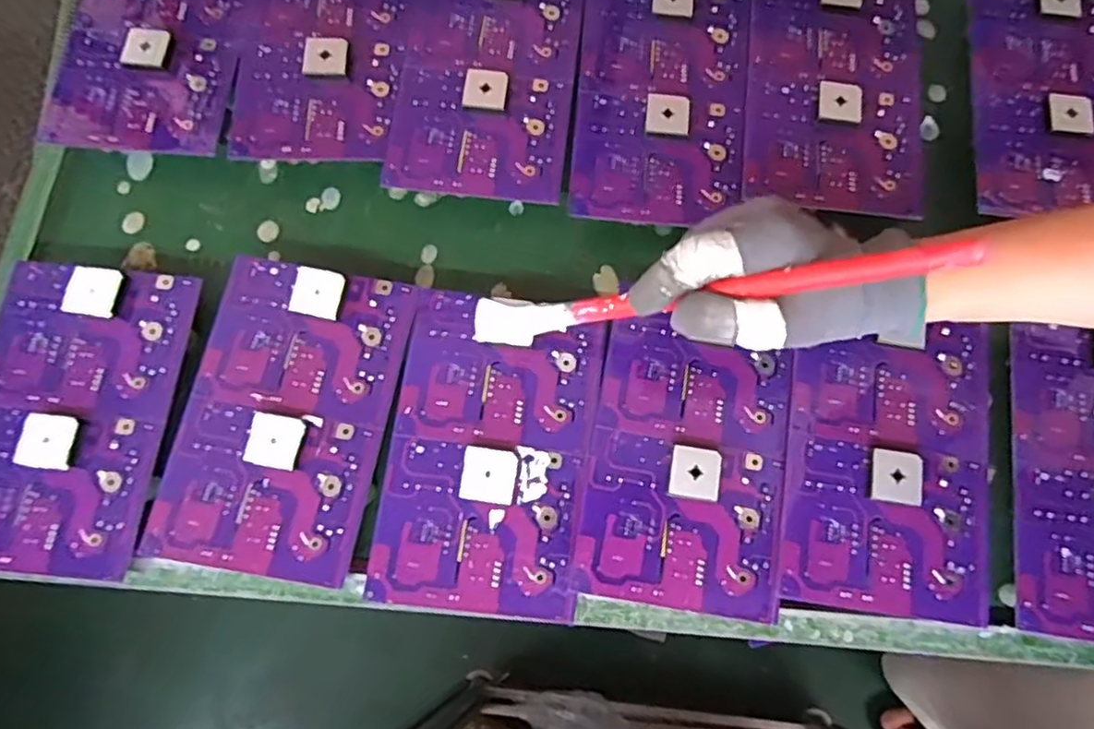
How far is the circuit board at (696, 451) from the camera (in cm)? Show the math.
Endpoints: (663, 316), (663, 607)
Physical span ≈ 18.0 cm
Span in the image = 607 − 316 = 291 px
Focal length ≈ 670 px
Distance = focal length × physical span ÷ span in the image = 670 × 18.0 ÷ 291 = 41.4 cm
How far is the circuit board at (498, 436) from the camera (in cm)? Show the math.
Endpoints: (469, 294), (430, 609)
Physical span ≈ 20.0 cm
Span in the image = √((469 − 430)² + (609 − 294)²) = 317 px
Distance = focal length × physical span ÷ span in the image = 670 × 20.0 ÷ 317 = 42.3 cm
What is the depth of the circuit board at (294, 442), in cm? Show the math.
Endpoints: (318, 268), (241, 573)
Physical span ≈ 20.3 cm
Span in the image = √((318 − 241)² + (573 − 268)²) = 315 px
Distance = focal length × physical span ÷ span in the image = 670 × 20.3 ÷ 315 = 43.2 cm
